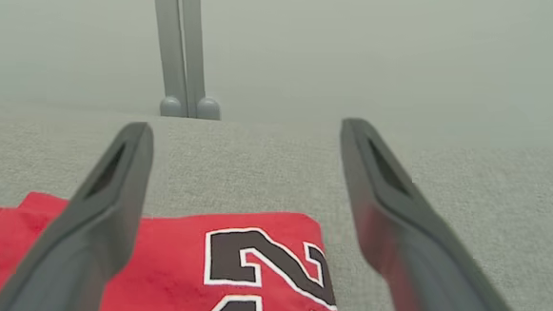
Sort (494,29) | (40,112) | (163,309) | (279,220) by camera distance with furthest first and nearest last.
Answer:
(494,29)
(40,112)
(279,220)
(163,309)

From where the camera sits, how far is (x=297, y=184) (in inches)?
15.12

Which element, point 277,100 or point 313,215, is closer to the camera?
point 313,215

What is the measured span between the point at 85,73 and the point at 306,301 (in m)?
0.711

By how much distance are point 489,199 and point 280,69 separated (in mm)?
463

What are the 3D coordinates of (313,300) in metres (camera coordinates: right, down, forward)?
(0.018, 0.073, 0.252)

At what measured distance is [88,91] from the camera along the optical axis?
83.9 cm

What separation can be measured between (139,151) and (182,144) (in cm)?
34.0

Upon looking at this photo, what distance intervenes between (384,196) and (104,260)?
0.165 ft

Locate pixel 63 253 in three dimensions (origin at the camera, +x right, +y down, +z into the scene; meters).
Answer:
(-0.034, 0.016, 0.073)

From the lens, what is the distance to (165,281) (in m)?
0.247

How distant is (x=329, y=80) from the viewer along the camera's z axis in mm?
782

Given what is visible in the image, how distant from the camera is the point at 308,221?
305 mm

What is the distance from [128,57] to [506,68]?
615 mm

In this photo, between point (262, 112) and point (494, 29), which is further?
point (262, 112)

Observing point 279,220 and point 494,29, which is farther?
point 494,29

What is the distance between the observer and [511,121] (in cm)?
79.0

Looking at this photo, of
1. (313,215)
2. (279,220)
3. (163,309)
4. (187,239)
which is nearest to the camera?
(163,309)

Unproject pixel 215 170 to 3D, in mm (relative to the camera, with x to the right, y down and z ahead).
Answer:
(-51, 13, 397)

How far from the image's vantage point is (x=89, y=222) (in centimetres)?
8.0

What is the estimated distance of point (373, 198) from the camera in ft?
0.285

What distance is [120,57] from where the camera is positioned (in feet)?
2.613

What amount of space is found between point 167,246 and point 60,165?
186 millimetres
